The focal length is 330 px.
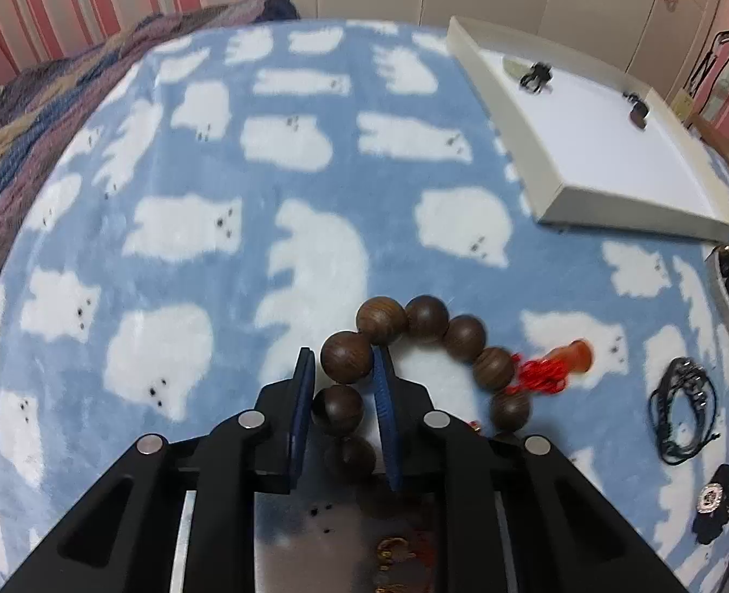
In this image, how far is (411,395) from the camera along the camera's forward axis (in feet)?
0.297

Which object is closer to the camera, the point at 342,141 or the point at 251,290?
the point at 251,290

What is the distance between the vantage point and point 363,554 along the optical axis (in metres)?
0.105

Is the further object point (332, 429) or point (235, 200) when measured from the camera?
point (235, 200)

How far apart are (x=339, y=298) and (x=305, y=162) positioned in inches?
3.38

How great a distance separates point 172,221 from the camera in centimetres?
15.7

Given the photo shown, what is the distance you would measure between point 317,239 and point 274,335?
0.169ft

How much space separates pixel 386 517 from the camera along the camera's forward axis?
0.371ft

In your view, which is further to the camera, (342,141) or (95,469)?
(342,141)

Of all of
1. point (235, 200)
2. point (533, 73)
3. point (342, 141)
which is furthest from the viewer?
point (533, 73)

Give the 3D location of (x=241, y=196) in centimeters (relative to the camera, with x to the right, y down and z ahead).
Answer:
(-6.6, -5.4, 16.6)

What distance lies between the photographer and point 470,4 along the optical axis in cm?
67.0

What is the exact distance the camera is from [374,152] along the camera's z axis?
186mm

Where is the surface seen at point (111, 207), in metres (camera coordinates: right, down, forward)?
(-0.156, -0.053, 0.158)

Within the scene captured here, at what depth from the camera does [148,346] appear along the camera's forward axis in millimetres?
130

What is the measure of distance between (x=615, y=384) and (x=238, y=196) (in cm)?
23.1

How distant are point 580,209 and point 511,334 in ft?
0.295

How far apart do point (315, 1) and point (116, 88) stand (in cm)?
81.3

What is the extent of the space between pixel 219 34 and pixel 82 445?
0.388 metres

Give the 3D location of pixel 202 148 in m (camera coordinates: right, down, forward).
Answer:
(-0.102, -0.093, 0.179)

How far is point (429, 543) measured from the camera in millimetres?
108

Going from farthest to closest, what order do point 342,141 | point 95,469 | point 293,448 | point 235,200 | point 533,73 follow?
point 533,73, point 342,141, point 235,200, point 95,469, point 293,448

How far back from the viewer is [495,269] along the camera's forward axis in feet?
0.531
